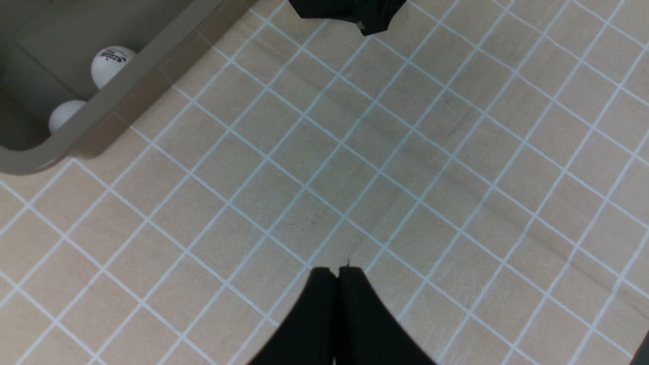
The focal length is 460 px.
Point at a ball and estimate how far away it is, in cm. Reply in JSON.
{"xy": [113, 56], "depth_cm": 32.7}
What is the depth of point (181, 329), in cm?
32.8
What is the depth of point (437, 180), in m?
0.36
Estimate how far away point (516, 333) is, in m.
0.34
